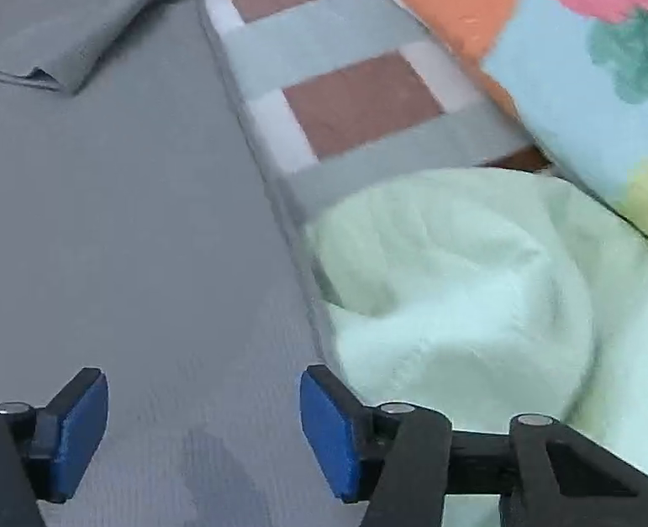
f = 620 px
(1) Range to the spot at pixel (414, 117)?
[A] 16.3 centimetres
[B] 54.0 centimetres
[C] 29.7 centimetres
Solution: [C] 29.7 centimetres
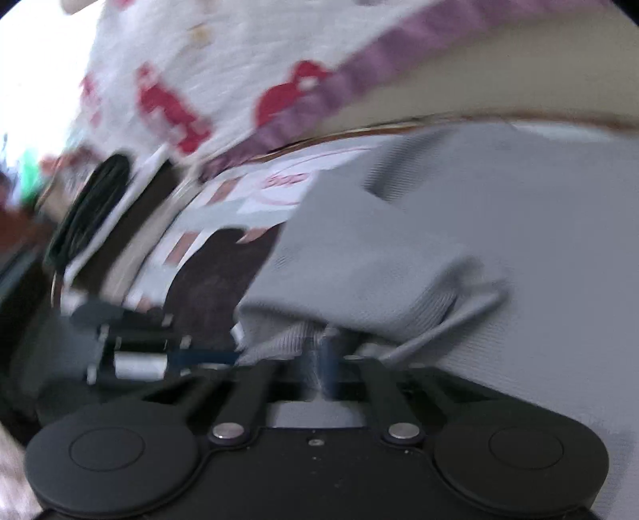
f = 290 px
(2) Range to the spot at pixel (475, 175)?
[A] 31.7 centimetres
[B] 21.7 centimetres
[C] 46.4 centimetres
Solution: [B] 21.7 centimetres
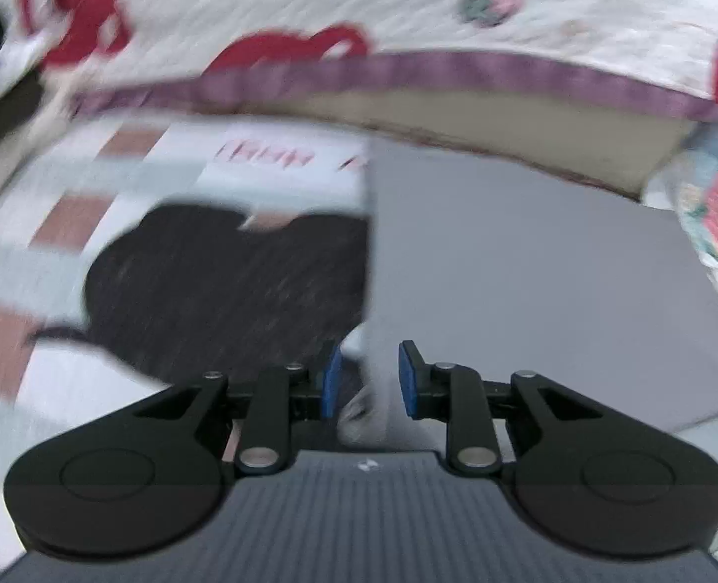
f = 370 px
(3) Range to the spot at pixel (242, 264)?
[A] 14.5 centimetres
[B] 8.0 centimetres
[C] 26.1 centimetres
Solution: [C] 26.1 centimetres
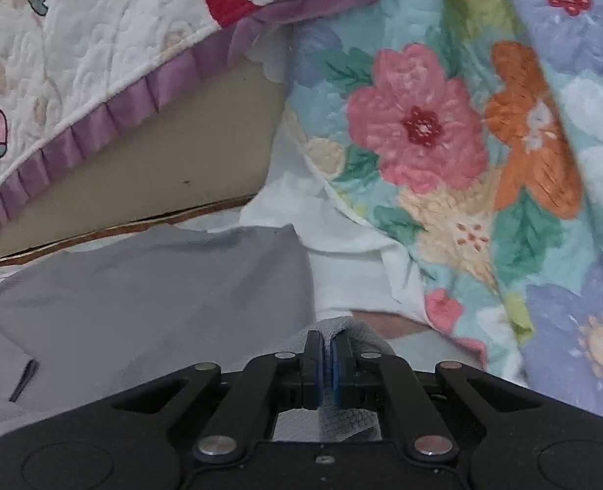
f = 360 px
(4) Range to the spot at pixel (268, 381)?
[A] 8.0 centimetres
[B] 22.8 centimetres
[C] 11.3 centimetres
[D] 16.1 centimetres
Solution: [A] 8.0 centimetres
